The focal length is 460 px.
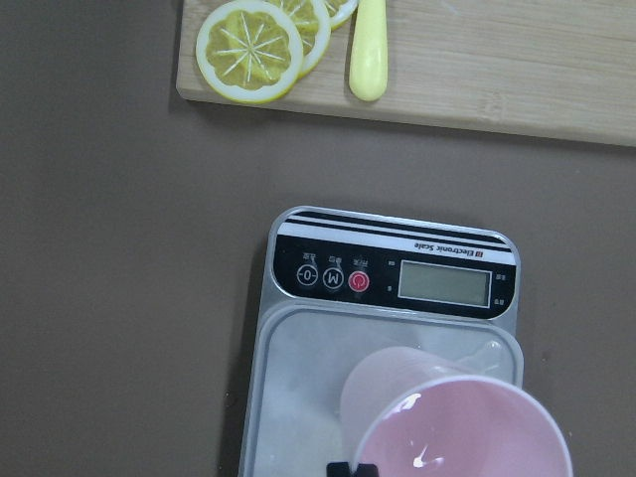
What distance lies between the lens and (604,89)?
290 mm

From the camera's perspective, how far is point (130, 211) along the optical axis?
26.8 centimetres

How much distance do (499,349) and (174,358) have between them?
0.181 metres

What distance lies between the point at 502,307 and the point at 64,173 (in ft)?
0.867

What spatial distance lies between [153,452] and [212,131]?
0.617ft

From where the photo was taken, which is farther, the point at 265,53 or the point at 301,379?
the point at 265,53

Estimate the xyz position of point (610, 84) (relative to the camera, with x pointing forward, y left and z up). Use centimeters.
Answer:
(29.1, -18.5, 9.9)

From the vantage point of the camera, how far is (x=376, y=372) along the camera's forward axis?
0.212m

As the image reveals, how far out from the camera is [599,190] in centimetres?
30.3

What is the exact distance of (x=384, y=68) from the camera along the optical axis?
26.5 cm

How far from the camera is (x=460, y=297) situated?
265 millimetres

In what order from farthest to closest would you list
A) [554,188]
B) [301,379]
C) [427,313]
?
[554,188] > [427,313] > [301,379]

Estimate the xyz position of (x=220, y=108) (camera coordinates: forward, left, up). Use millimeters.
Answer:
(278, 59, 80)

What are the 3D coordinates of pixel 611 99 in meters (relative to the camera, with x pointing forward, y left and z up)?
(0.290, -0.185, 0.089)

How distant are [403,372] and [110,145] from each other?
0.206 m

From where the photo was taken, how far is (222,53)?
0.256 metres

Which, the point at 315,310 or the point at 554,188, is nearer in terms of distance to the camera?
the point at 315,310

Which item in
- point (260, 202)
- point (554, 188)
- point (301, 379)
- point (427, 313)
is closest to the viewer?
point (301, 379)

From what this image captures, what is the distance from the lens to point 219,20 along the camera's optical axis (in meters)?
0.256

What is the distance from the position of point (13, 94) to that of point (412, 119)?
0.768 ft

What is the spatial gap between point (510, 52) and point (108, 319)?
287 mm

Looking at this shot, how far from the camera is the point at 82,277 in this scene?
263 mm

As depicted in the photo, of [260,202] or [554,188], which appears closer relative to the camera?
[260,202]
